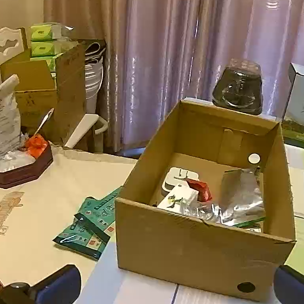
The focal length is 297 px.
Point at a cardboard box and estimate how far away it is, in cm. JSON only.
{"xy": [195, 257], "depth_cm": 35.3}
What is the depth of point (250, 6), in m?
1.329
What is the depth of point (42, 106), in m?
1.084
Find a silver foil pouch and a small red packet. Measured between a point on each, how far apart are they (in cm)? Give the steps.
Silver foil pouch: pixel (241, 191), depth: about 47.9 cm
Small red packet: pixel (201, 190), depth: about 48.7 cm
Difference in the image plane: about 6.5 cm
Depth difference = 48.7 - 47.9 = 0.8 cm
Straight-line distance = sqrt(difference in the image plane^2 + depth difference^2) = sqrt(6.5^2 + 0.8^2) = 6.5 cm
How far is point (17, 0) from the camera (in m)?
1.364
